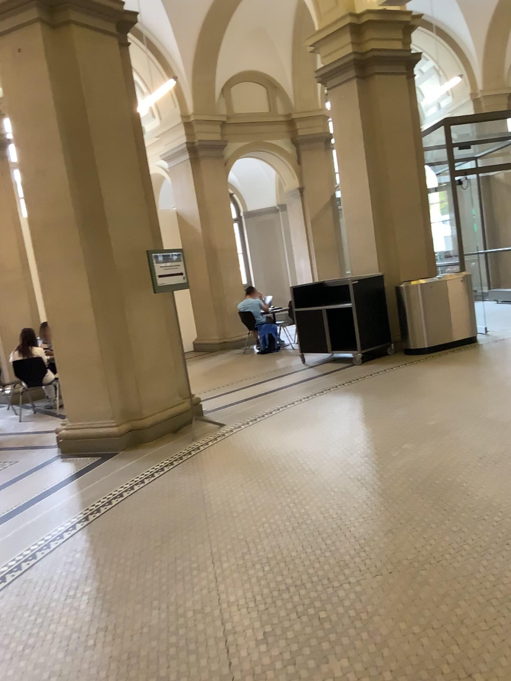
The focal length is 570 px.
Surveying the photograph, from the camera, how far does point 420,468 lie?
3.75 m

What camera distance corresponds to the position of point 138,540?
335 cm

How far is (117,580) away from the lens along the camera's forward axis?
2.93 metres

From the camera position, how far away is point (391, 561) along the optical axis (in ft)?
8.81

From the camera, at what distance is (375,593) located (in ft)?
8.06

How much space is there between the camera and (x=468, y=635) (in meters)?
2.12

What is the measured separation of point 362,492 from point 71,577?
1745 mm

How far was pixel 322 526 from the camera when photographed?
10.4ft

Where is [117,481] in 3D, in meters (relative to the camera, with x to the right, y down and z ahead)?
(-1.08, 1.10, 4.39)

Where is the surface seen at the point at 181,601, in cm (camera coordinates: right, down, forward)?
(-35, 122, 264)

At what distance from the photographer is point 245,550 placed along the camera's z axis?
3021 millimetres

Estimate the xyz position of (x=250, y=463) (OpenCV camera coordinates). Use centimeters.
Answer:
(-5, 97, 443)

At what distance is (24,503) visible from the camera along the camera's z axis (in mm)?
4227

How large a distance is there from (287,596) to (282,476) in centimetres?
150

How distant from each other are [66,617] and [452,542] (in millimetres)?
1873
